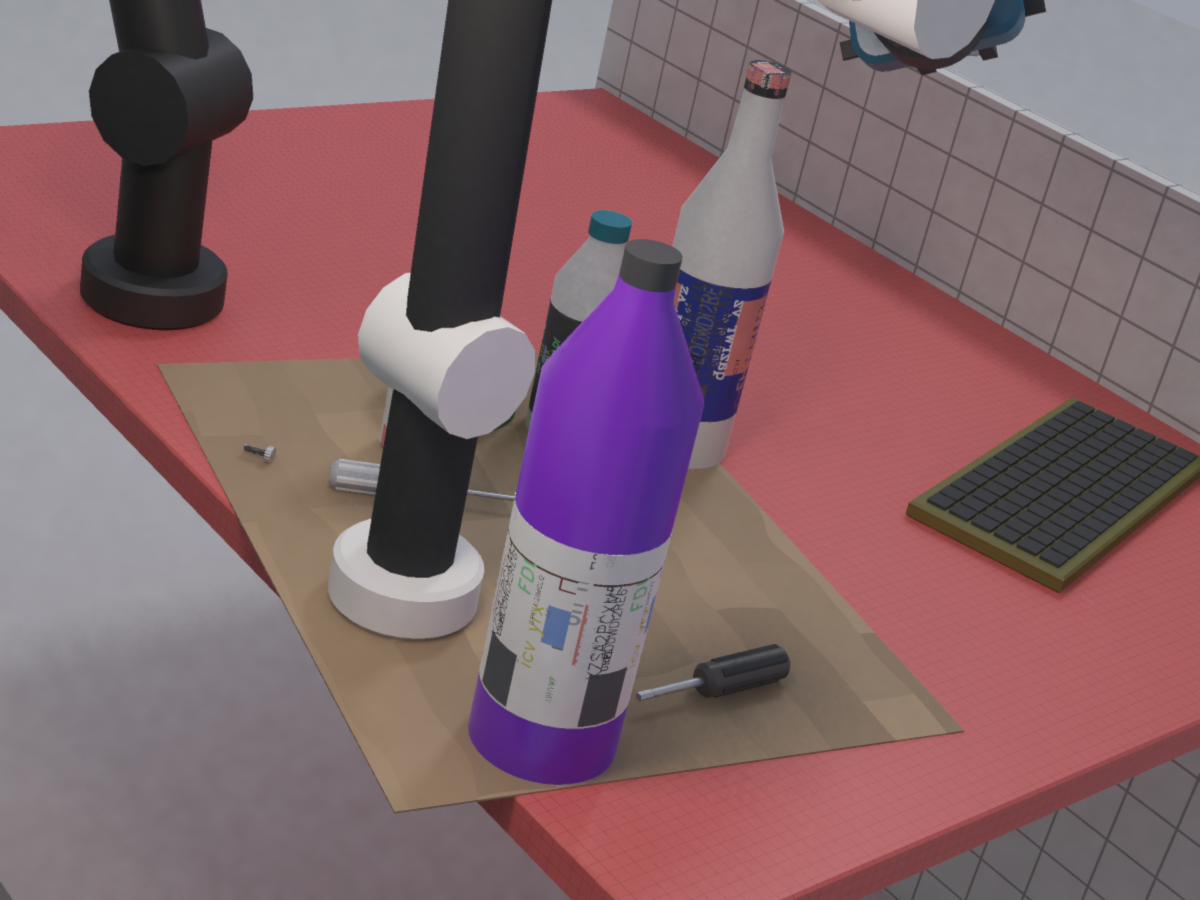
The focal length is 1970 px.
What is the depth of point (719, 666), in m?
1.21
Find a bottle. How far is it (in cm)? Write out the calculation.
Pixel: (589, 531)
Opposite edges: (515, 494), (672, 527)
Apparent size = √((672 - 515)² + (527 - 494)²) = 160 px
Real size ≈ 8.6 cm
Distance from the camera = focal length × real size / apparent size = 1970 × 8.6 / 160 = 105.9 cm
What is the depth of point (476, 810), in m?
2.08
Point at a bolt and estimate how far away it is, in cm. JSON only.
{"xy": [261, 452], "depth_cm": 135.3}
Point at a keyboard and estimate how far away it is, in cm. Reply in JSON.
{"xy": [1058, 493], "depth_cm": 152.3}
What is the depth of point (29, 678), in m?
2.12
